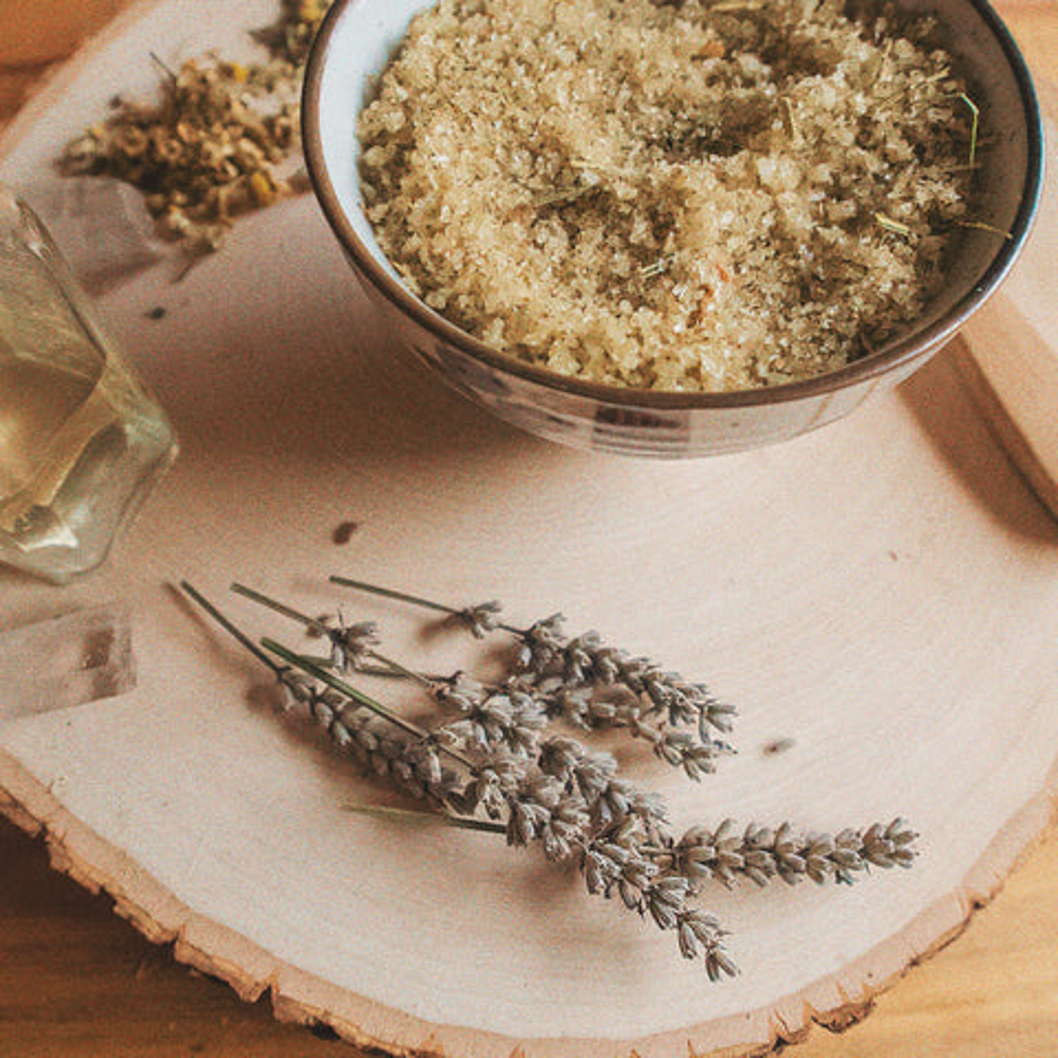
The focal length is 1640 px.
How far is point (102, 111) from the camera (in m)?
0.303
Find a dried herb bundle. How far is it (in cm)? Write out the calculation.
Position in the image: (560, 768)
Endpoints: (190, 596), (911, 860)
Span in pixels = √((911 − 190)² + (860 − 596)²) = 768 px
Real span ≈ 12.0 cm
Depth = focal length × real span ÷ span in pixels = 1640 × 12.0 ÷ 768 = 25.6 cm
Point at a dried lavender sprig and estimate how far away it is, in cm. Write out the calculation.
Position in the image: (580, 660)
Endpoints: (333, 576), (730, 717)
Span in pixels = √((730 − 333)² + (717 − 576)²) = 421 px
Real span ≈ 6.7 cm
Depth = focal length × real span ÷ span in pixels = 1640 × 6.7 ÷ 421 = 26.1 cm
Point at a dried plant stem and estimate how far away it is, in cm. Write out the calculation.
Position in the image: (358, 697)
Endpoints: (263, 640), (472, 765)
Span in pixels = √((472 − 263)² + (765 − 640)²) = 244 px
Real span ≈ 3.9 cm
Depth = focal length × real span ÷ span in pixels = 1640 × 3.9 ÷ 244 = 26.2 cm
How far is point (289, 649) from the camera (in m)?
0.268
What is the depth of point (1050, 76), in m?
0.320
